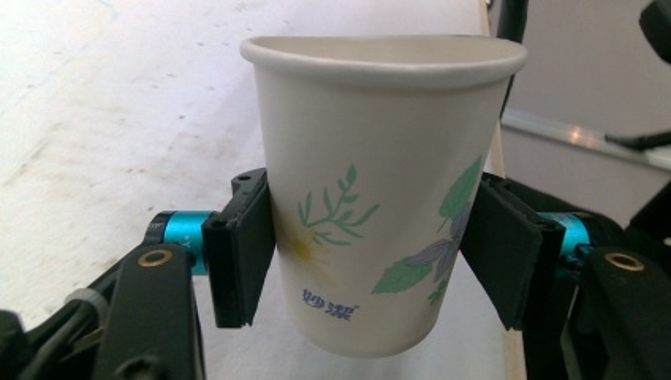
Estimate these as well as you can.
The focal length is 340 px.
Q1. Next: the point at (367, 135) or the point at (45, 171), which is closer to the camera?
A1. The point at (367, 135) is nearer.

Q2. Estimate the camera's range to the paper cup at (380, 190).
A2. Somewhere near 7 centimeters.

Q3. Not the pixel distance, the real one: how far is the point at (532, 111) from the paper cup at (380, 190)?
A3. About 145 centimeters, straight-line.

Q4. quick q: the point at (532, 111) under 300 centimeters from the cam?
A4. Yep

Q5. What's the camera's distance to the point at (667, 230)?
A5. 41 centimeters.

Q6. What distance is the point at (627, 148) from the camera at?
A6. Close to 120 centimeters.

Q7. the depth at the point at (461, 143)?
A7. Close to 7 centimeters.

